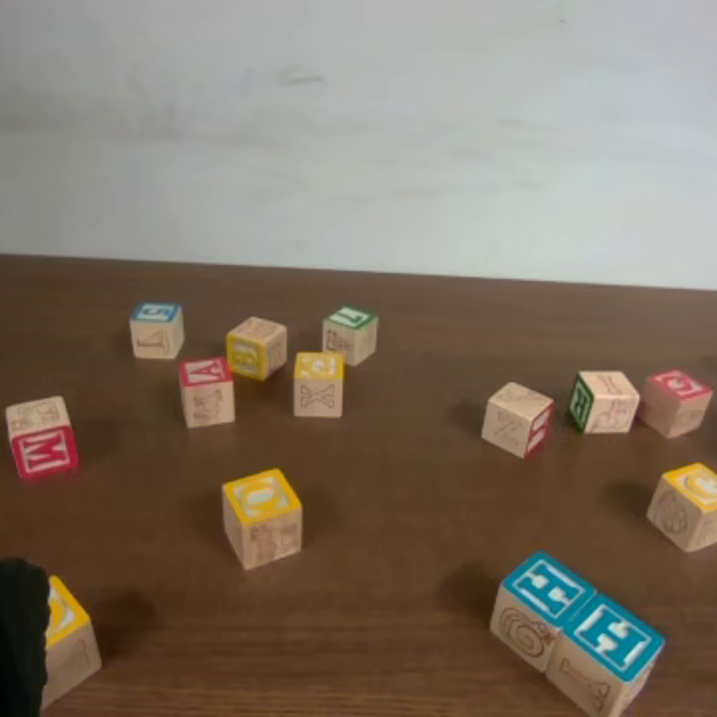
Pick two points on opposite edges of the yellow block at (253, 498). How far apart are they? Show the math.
Real size ≈ 2.9 cm
Endpoints: (231, 506), (290, 487)
Size in the image = √((290 - 231)² + (506 - 487)²) = 62 px
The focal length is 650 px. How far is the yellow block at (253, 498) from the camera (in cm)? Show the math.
Distance = focal length · real size / size in the image = 650 · 2.9 / 62 = 30.4 cm
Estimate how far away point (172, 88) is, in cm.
54.6
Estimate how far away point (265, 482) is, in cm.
31.8
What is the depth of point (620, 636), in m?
0.255
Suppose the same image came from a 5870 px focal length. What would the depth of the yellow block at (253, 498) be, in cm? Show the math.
Distance = focal length · real size / size in the image = 5870 · 2.9 / 62 = 274.6 cm
